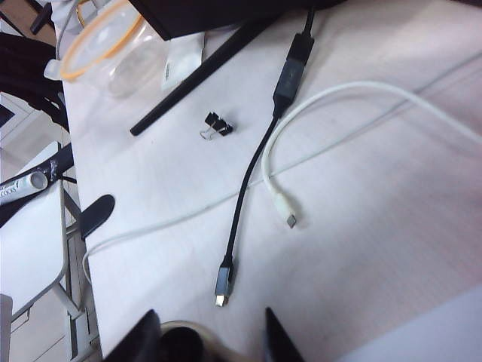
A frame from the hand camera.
In the gripper's forward direction, the gap from the tips to the small binder clip at (216,125) measures 25.7 centimeters.
